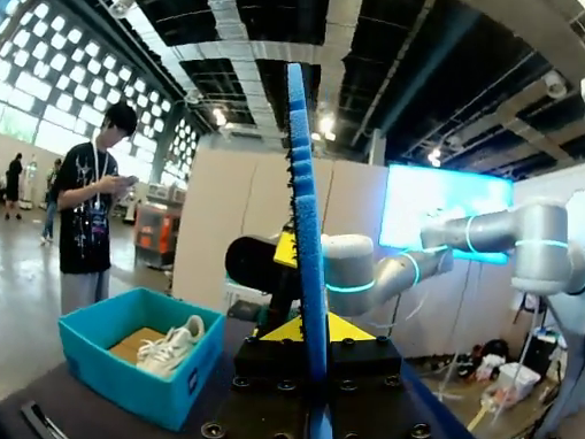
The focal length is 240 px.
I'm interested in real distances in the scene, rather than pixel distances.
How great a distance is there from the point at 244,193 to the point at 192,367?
212.6cm

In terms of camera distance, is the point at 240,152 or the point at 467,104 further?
the point at 467,104

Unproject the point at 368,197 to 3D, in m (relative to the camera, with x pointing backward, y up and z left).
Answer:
(-2.126, 0.205, -0.685)

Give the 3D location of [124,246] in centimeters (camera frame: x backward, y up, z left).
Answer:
(-452.2, -58.6, 381.6)

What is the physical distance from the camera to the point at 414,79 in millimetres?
4200

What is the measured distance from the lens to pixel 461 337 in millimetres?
1892

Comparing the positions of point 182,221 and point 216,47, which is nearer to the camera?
point 182,221

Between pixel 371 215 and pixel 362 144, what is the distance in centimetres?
566.6

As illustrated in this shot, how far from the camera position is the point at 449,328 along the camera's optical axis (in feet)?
6.361

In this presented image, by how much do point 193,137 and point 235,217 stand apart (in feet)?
21.905

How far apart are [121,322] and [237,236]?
1.908 m

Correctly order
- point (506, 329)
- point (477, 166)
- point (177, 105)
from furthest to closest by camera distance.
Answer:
point (177, 105), point (477, 166), point (506, 329)

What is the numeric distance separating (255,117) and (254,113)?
0.153 metres

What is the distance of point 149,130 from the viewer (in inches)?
261.09

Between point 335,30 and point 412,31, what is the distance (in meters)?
1.496

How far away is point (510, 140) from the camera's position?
4.128 metres

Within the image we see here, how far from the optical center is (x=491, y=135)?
433.4cm

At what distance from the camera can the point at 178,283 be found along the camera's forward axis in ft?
8.420

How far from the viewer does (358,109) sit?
6.364 metres

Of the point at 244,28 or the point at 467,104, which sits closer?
the point at 244,28

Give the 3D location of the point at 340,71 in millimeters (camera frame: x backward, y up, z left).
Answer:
(-4621, 3297, -992)

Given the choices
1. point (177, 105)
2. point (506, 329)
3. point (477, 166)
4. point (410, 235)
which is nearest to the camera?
point (410, 235)

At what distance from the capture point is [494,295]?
1896 mm
